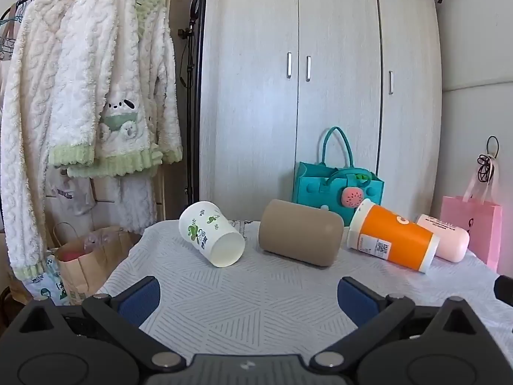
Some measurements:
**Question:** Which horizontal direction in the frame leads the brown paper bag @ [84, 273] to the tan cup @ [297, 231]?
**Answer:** Right.

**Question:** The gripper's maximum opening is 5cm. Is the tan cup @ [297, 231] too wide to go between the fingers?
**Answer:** Yes.

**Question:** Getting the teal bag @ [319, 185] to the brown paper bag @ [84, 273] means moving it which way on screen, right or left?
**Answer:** Left.

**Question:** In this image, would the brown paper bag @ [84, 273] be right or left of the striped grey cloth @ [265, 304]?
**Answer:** Left.

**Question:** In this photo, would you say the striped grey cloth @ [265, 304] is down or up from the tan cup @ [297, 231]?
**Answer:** Down.

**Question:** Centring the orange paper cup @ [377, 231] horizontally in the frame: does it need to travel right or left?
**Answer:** Left.

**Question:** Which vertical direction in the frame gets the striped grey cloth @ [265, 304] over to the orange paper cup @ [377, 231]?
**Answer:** Up.

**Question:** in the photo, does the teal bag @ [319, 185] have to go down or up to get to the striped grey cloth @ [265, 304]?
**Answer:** Down.

